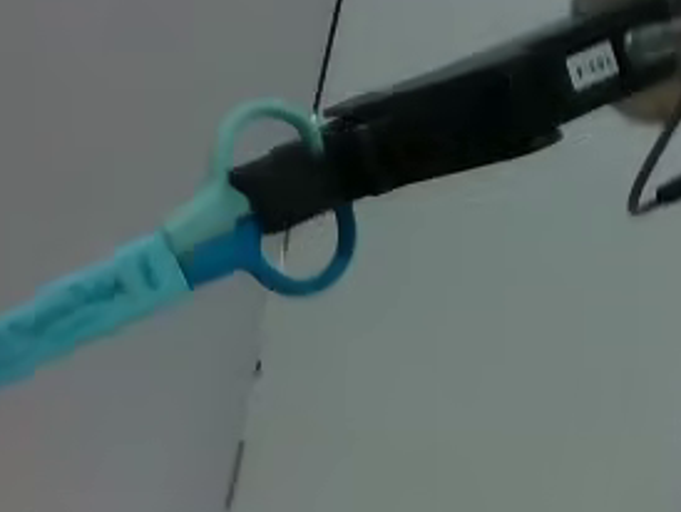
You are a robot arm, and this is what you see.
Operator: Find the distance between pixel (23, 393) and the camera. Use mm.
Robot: Pixel (23, 393) sits 671 mm from the camera.
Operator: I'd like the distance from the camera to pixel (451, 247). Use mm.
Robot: From the look of it, pixel (451, 247) is 883 mm from the camera.
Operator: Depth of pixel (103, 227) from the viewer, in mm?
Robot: Seen from the camera, pixel (103, 227) lies at a depth of 711 mm.
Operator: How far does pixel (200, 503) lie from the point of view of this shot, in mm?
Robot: From the look of it, pixel (200, 503) is 878 mm from the camera.
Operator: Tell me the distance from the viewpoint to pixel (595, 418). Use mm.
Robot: The distance from the camera to pixel (595, 418) comes out to 845 mm.
